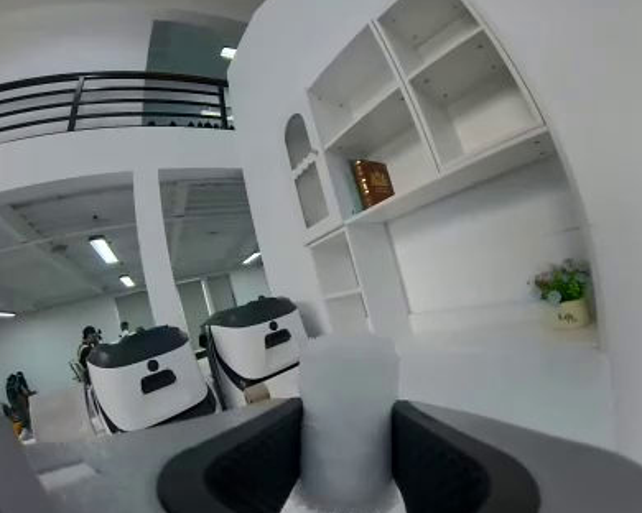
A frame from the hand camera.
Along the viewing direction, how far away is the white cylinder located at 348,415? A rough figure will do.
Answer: Roughly 9cm.
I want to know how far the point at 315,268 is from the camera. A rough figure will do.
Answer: Roughly 113cm.
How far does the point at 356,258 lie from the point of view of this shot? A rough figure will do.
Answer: Roughly 91cm.
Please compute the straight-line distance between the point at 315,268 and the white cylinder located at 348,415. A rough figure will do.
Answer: Roughly 104cm.
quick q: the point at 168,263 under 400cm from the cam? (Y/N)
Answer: Y.
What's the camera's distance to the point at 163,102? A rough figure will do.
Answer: Roughly 218cm.
